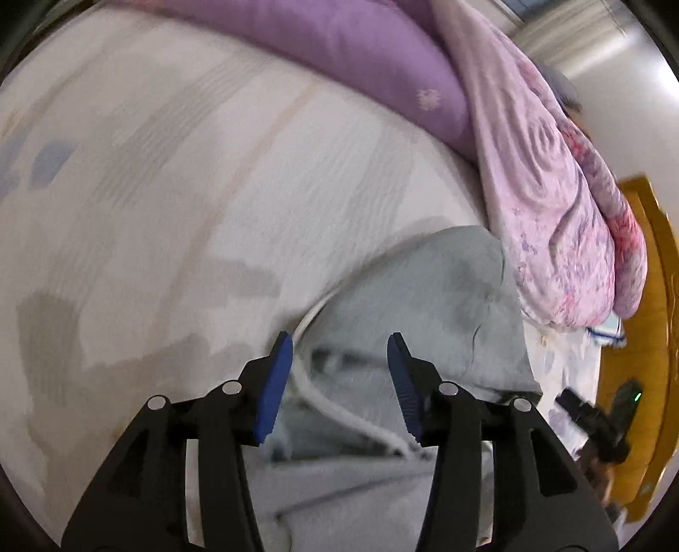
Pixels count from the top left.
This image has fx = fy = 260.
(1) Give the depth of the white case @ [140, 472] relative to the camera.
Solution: There isn't a white case in this view.
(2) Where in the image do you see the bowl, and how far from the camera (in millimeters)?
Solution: I'd need a view that shows the bowl, and this one doesn't.
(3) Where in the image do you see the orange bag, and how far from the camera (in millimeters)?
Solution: I can't spot any orange bag.
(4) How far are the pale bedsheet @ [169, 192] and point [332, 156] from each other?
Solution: Between the pale bedsheet @ [169, 192] and point [332, 156], the distance is 158 mm.
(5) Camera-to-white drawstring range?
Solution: The z-distance from the camera to the white drawstring is 165 mm.
